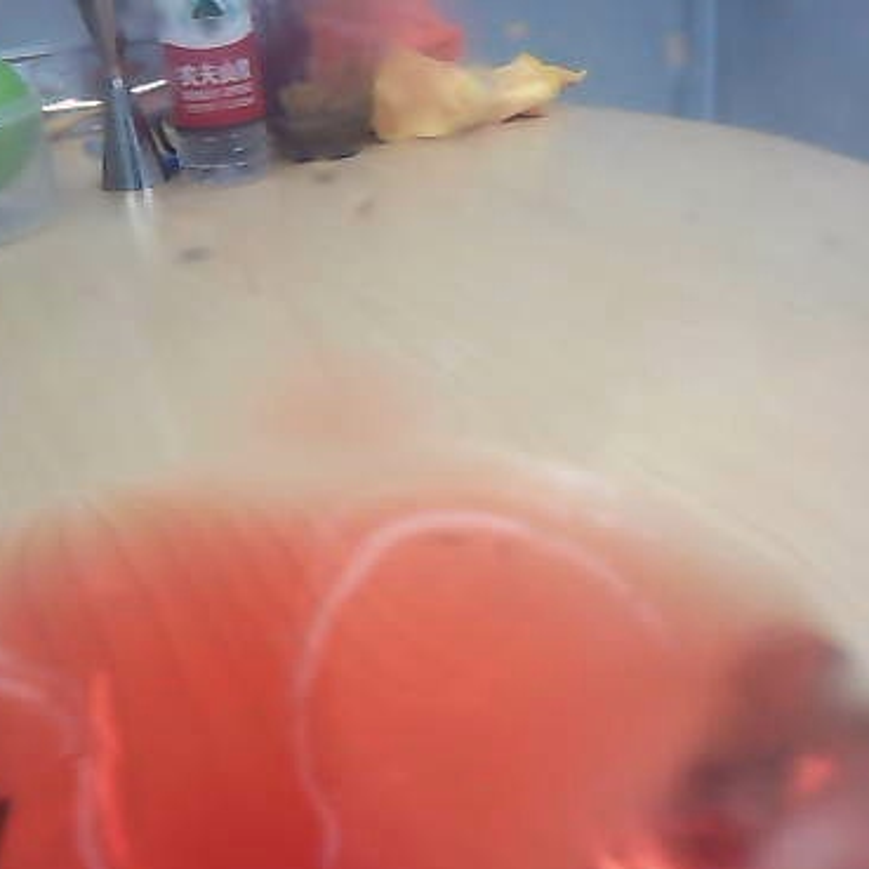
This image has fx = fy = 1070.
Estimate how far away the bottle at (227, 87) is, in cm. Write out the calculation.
True size ≈ 6.1 cm
Opposite edges: (172, 92), (263, 85)
Size in the image = √((263 − 172)² + (92 − 85)²) = 91 px
Depth = focal length × true size ÷ size in the image = 1070 × 6.1 ÷ 91 = 71.7 cm
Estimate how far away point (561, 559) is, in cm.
33.4
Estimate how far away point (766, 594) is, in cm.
30.5
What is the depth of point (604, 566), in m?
0.329
